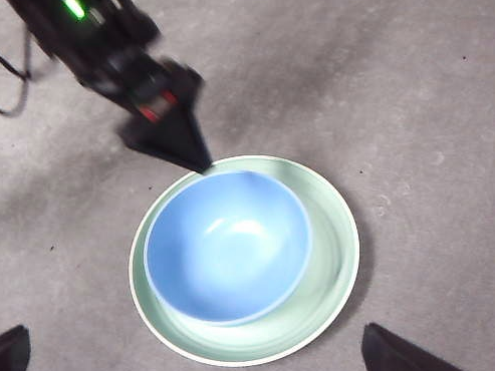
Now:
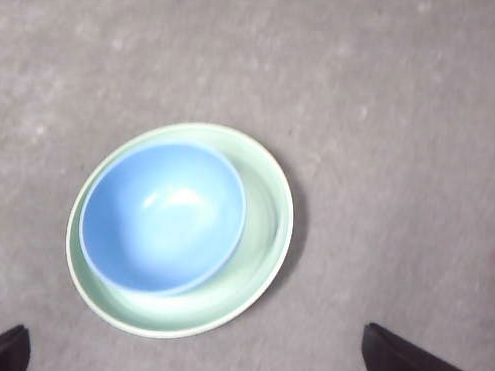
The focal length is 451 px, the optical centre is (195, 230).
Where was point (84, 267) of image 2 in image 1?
[144, 285]
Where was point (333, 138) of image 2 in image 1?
[406, 182]
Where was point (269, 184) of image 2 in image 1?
[335, 223]
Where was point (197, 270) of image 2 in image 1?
[254, 301]
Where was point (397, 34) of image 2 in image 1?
[481, 81]
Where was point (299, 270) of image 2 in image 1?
[360, 314]
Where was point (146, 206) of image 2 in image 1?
[209, 232]
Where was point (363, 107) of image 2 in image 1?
[441, 153]
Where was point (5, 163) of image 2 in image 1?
[78, 178]
